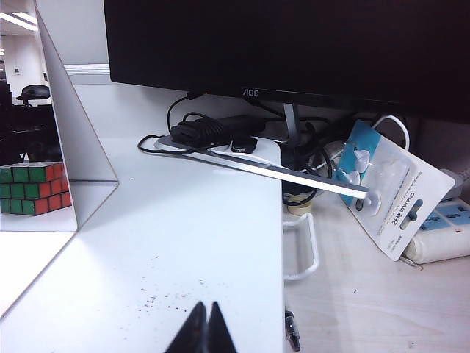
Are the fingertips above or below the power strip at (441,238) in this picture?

below

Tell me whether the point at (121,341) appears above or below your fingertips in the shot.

below

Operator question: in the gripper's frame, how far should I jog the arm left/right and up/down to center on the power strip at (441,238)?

right: 21 centimeters, then down: 15 centimeters

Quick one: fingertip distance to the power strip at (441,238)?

33 centimeters

